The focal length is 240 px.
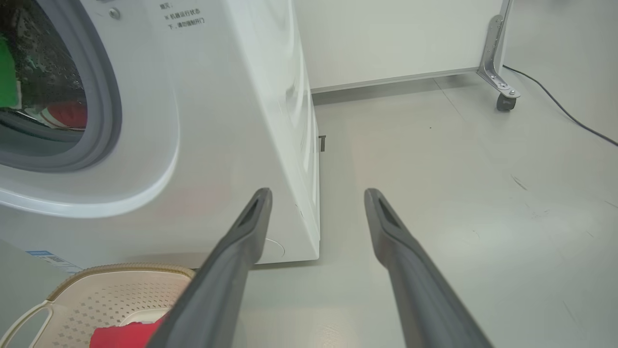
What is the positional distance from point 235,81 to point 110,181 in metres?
0.245

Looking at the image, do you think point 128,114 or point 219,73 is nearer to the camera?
point 219,73

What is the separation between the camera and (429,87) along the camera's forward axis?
852mm

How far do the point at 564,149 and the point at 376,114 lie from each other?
0.484m

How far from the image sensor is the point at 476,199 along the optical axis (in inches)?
19.72

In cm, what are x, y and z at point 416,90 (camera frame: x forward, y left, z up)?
(85.1, -39.2, 29.4)

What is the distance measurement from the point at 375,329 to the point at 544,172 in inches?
20.43

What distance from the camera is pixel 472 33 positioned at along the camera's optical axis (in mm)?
678

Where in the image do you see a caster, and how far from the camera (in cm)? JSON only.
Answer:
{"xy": [506, 104], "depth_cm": 67.1}

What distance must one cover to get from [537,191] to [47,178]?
0.862m

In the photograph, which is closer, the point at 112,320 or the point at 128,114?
the point at 128,114

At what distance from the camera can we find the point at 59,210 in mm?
334

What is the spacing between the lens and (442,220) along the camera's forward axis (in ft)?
1.571

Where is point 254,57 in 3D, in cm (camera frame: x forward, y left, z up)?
(20.2, 4.5, 9.8)

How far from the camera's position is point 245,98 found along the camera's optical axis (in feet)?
0.678

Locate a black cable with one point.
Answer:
[569,116]

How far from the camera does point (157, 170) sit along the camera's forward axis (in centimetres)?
29.0

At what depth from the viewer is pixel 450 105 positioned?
0.755 metres

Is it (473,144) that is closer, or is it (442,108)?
(473,144)
